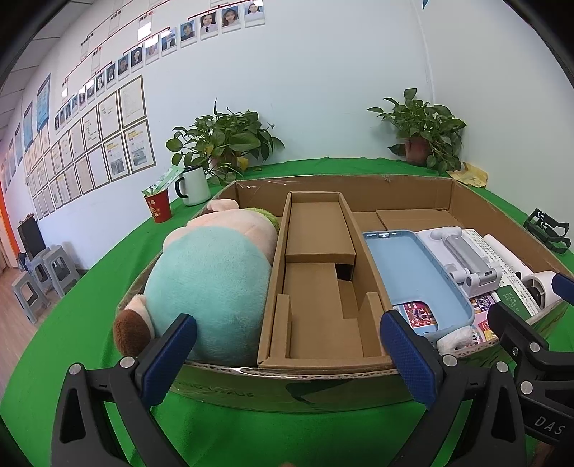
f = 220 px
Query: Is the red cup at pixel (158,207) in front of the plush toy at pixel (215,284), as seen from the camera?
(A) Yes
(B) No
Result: (B)
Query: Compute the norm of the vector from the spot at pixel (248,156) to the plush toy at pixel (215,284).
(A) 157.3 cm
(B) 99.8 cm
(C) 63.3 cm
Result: (B)
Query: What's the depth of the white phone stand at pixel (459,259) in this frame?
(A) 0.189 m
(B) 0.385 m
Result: (A)
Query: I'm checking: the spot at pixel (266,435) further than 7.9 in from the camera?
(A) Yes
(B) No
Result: (B)
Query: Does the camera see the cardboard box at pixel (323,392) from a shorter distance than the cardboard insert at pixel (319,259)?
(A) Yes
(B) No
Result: (A)
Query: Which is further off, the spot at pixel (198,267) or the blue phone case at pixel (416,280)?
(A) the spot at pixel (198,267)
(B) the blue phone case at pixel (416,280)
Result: (B)
